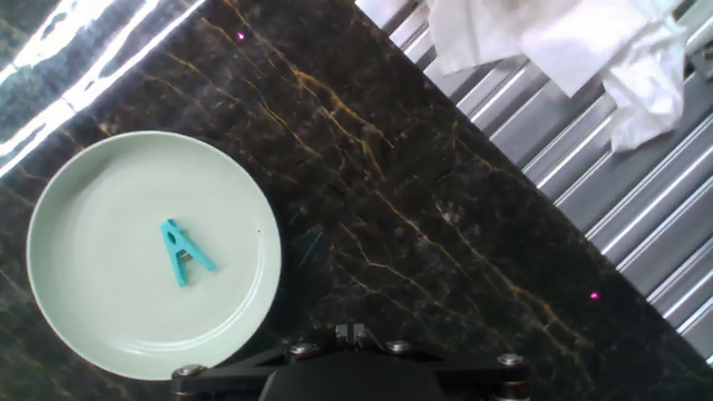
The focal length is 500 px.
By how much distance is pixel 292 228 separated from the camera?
420 millimetres

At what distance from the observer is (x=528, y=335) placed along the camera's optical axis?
434mm

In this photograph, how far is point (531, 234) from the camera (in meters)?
0.428

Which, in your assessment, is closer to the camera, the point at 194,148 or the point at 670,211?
the point at 194,148

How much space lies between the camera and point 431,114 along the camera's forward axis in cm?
41.7

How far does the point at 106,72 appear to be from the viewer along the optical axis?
40.4cm

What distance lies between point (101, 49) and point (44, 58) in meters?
0.046

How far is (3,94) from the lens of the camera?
0.402 metres

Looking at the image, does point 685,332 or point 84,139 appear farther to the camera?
point 685,332

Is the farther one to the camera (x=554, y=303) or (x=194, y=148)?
(x=554, y=303)

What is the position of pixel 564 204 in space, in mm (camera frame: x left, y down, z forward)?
(-173, 7, 427)

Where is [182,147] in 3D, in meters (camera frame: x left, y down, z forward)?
(0.138, -0.038, 0.392)

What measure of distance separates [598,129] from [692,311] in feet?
0.591

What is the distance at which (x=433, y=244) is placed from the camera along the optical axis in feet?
1.396

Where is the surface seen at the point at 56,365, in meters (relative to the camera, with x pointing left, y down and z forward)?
(0.253, 0.142, 0.421)

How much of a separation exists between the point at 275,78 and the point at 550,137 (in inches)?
9.19

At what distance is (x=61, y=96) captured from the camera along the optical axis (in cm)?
40.4

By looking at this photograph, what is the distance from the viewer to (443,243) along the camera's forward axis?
42.6 cm

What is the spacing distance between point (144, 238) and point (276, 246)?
0.112 metres

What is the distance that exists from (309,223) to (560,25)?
0.260m

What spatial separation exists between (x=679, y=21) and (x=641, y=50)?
0.044 metres
